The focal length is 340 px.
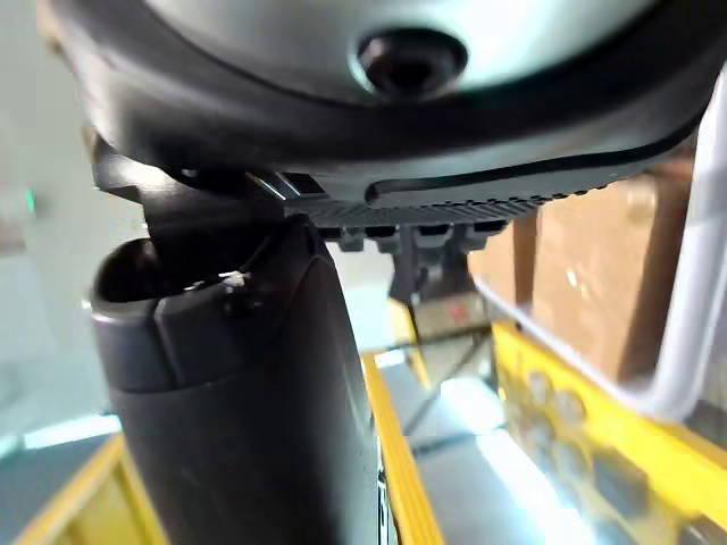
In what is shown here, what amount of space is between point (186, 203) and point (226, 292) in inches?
0.92

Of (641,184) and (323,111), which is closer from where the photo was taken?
(323,111)

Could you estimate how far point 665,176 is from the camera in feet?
0.846

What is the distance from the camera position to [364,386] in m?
0.090

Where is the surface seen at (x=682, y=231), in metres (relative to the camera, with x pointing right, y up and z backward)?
(0.249, 0.038, -0.270)

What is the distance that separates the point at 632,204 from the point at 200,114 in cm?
33.5

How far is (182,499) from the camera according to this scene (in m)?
0.056

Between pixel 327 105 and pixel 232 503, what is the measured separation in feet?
0.212

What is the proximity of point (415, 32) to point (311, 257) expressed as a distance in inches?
1.61

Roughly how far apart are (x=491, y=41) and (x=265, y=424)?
62mm

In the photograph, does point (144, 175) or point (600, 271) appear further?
point (600, 271)

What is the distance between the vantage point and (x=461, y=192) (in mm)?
69

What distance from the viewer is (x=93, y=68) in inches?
1.74

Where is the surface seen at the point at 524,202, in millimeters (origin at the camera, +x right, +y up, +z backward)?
(36, 17, -79)

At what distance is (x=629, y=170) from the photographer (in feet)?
0.201

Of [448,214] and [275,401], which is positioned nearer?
[275,401]

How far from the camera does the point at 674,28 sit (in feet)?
0.137

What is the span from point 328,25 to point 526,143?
31 millimetres

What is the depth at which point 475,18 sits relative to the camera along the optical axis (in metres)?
0.039

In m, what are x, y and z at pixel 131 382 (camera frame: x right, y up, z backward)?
(-0.034, -0.015, -0.049)

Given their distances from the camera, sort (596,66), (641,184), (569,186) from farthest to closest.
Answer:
(641,184) > (569,186) > (596,66)

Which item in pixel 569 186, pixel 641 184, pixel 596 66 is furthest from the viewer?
pixel 641 184

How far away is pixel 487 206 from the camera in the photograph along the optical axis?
0.082 metres
